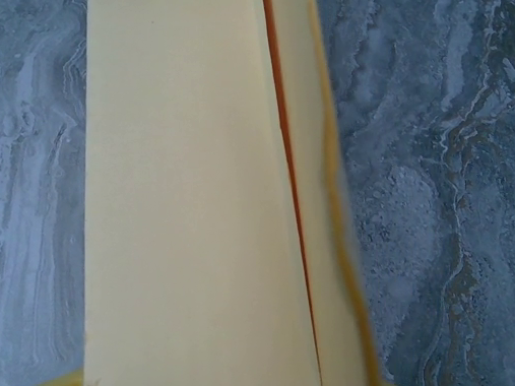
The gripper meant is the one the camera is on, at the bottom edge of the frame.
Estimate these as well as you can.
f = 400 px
How far sideways, vertically and forward or back is the box located at (199, 245) from the tool tip?
=> 1 millimetre left, 40 millimetres up, 6 millimetres back
